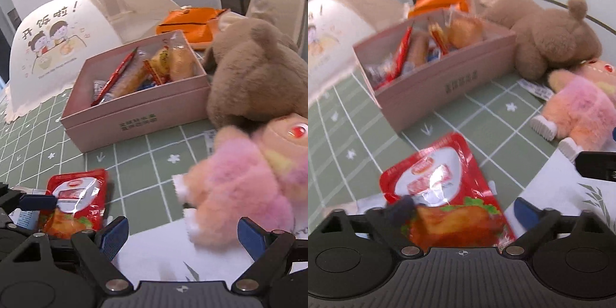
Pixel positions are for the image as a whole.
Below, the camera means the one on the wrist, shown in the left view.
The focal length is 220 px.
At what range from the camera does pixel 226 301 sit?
44 millimetres

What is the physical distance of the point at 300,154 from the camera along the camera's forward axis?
0.460 ft

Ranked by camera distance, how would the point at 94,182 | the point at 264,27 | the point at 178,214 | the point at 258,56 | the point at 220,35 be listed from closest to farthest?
the point at 264,27 < the point at 258,56 < the point at 178,214 < the point at 94,182 < the point at 220,35

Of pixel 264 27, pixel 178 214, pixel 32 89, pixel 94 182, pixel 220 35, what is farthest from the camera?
pixel 32 89

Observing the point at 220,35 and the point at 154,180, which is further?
the point at 220,35

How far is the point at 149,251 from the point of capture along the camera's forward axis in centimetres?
20.1

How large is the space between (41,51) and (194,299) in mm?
620

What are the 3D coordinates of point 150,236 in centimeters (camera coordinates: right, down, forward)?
(-0.5, 8.3, 21.1)

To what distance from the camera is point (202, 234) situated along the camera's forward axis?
0.178m

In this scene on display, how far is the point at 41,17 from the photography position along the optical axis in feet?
1.539

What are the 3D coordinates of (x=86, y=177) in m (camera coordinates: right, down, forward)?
(-0.083, 0.028, 0.260)

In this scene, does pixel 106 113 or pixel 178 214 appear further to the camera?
pixel 106 113

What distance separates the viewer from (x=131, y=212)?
0.235m

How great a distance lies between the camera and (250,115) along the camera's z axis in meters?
0.192

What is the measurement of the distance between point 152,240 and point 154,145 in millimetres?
125

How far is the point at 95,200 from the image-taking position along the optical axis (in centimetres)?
23.9

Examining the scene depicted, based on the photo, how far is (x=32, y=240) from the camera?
0.249 ft

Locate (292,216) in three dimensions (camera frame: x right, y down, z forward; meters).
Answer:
(0.108, 0.049, 0.144)

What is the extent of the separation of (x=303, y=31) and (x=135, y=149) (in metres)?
1.067

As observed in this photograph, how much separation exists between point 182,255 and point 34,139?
0.369 meters

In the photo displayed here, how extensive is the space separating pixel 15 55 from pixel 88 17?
0.231 m

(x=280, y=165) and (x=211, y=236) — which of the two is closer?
(x=280, y=165)

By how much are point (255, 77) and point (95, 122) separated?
200mm
